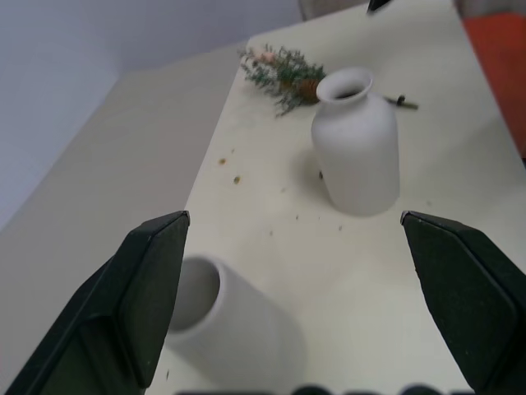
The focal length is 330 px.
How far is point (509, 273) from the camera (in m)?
0.06
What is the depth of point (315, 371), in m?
0.25
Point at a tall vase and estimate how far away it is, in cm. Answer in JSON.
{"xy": [355, 131], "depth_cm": 26.9}
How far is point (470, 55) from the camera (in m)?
0.42
